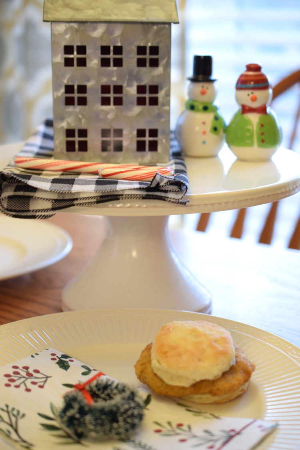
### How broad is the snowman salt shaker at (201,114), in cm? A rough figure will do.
roughly 4 centimetres

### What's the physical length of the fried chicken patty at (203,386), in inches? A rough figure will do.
roughly 3 inches

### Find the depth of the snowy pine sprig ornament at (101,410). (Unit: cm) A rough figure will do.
roughly 47 centimetres

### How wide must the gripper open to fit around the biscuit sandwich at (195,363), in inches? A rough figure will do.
roughly 3 inches

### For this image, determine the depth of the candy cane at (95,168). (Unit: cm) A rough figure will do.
roughly 64 centimetres

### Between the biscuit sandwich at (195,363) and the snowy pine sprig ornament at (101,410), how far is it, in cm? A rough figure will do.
roughly 8 centimetres

